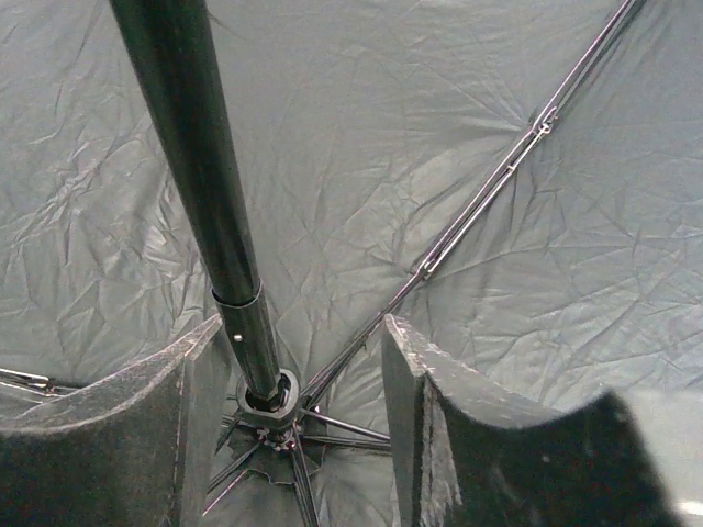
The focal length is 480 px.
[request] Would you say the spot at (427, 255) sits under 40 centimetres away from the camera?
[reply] yes
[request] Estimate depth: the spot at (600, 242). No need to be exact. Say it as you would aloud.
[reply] twenty-five centimetres
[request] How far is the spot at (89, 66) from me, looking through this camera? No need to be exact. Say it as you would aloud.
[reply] twenty-nine centimetres
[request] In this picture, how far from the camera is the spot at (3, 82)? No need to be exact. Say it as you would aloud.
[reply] twenty-eight centimetres
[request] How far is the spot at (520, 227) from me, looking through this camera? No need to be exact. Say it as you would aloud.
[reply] twenty-six centimetres
